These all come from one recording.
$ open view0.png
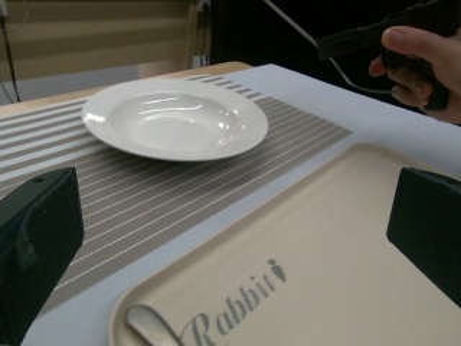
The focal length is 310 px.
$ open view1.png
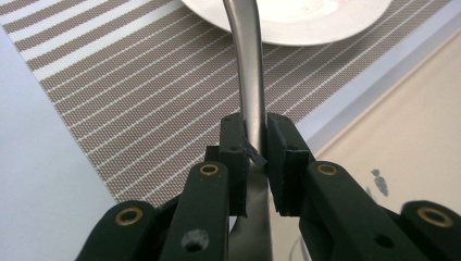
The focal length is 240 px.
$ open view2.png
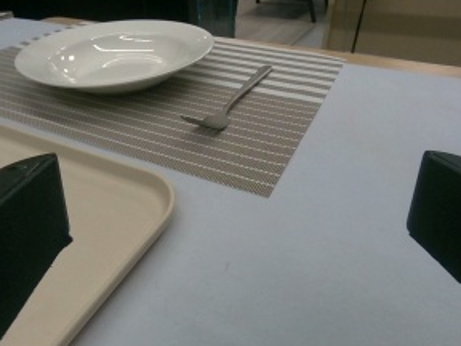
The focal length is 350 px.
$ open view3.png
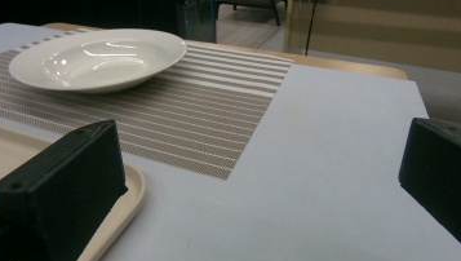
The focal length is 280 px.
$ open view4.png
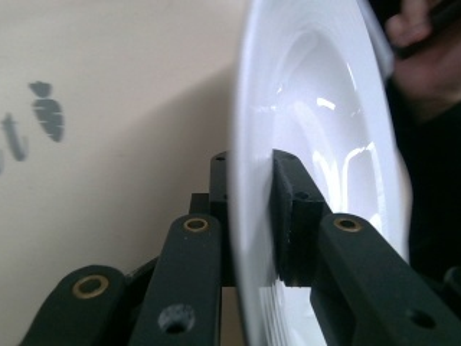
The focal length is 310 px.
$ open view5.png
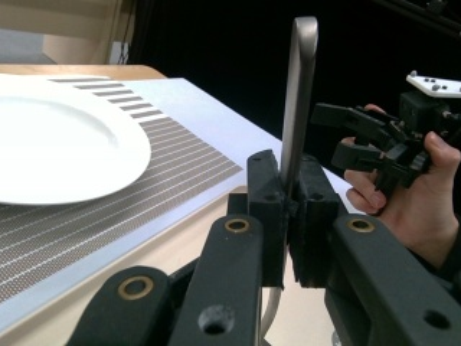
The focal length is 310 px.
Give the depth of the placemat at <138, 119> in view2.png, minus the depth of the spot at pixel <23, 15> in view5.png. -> -1.120 m.
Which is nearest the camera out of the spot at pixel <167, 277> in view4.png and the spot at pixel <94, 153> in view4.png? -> The spot at pixel <167, 277> in view4.png.
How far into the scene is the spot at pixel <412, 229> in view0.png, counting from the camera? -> Approx. 0.093 m.
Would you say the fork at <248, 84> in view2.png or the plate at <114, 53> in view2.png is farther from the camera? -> The plate.
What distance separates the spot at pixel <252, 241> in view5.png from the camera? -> Approx. 0.070 m.
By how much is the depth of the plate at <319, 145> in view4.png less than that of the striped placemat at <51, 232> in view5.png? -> 0.065 m.
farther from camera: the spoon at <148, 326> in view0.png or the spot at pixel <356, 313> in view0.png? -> The spot at pixel <356, 313> in view0.png.
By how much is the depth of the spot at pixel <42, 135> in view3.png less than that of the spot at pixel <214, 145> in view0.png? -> 0.077 m.
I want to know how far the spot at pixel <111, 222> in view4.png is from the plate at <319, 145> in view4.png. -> Approx. 0.135 m.
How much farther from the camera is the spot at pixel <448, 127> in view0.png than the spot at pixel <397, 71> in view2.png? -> 0.119 m.
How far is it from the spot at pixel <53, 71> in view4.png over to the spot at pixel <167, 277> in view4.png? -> Approx. 0.086 m.
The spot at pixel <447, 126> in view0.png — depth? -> Approx. 0.532 m.
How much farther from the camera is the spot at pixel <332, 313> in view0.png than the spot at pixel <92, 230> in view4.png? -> 0.115 m.
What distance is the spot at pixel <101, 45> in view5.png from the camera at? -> Approx. 1.871 m.
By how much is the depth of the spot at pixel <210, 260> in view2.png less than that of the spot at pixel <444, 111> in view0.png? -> 0.167 m.
